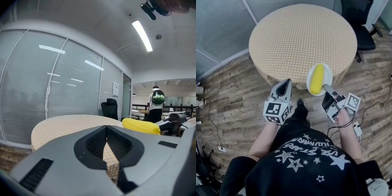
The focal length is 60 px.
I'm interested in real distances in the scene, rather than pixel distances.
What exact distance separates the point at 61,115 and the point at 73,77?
74.7 centimetres

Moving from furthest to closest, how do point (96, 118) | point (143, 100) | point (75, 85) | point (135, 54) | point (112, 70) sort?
point (143, 100) > point (135, 54) > point (112, 70) > point (75, 85) > point (96, 118)

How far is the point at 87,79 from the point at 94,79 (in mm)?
180

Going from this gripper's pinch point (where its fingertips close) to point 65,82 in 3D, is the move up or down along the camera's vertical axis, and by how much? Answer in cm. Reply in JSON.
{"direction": "up", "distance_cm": 34.0}

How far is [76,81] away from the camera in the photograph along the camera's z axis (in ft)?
3.595

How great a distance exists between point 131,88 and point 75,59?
8.862ft

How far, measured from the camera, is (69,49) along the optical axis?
38.02 inches

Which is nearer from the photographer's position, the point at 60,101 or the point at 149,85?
the point at 60,101

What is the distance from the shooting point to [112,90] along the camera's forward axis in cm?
172.7

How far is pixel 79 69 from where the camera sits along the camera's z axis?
1130 millimetres

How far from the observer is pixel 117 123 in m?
0.675

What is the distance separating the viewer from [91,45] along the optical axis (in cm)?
125.4

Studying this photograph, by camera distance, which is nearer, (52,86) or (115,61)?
(52,86)

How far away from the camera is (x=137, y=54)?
6.420 ft

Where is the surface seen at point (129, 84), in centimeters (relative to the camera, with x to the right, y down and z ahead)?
(158.6, -67.7, 262.1)

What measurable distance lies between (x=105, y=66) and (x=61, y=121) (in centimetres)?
163.3

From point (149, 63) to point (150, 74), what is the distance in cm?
57.0

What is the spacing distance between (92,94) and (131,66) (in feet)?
9.402

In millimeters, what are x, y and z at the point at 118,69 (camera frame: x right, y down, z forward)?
(774, -1107, 1967)

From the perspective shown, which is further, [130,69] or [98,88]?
[130,69]

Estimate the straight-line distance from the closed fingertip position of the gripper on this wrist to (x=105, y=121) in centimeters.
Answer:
70.2

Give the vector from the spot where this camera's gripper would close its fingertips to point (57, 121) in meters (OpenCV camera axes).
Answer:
(-0.486, 0.217, 0.466)

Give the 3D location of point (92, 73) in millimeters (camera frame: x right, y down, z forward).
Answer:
(-146, -571, 1304)

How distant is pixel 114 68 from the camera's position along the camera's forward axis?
1815 millimetres

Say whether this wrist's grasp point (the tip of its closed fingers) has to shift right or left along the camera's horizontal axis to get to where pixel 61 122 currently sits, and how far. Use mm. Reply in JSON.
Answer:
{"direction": "left", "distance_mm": 435}

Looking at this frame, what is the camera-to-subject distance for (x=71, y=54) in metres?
1.003

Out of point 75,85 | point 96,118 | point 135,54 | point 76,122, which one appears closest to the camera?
point 76,122
